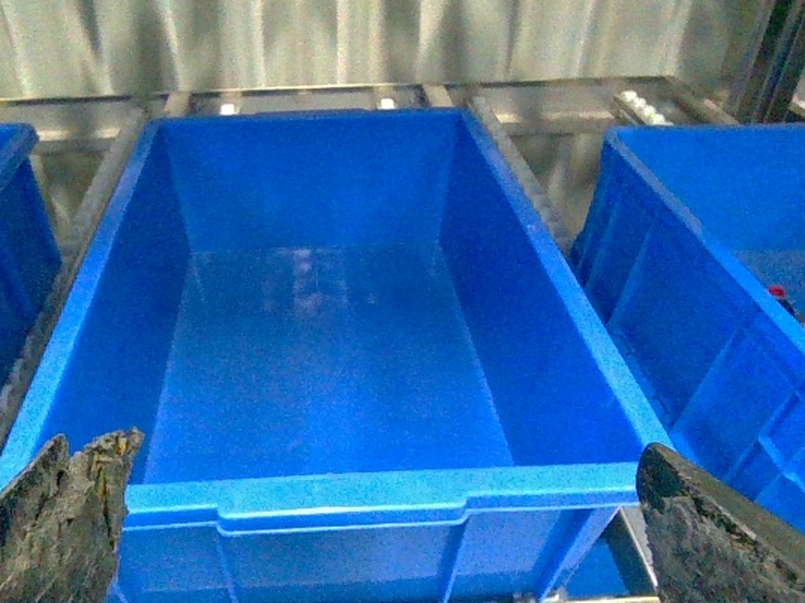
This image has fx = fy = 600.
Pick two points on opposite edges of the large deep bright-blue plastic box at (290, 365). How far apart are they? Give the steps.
Physical size ≈ 36.0 cm
Endpoints: (37, 373), (618, 355)
Size in the image = √((618 − 37)² + (373 − 355)²) = 581 px
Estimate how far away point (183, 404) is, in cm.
57.5
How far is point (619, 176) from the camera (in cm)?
57.8
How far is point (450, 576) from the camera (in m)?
0.376
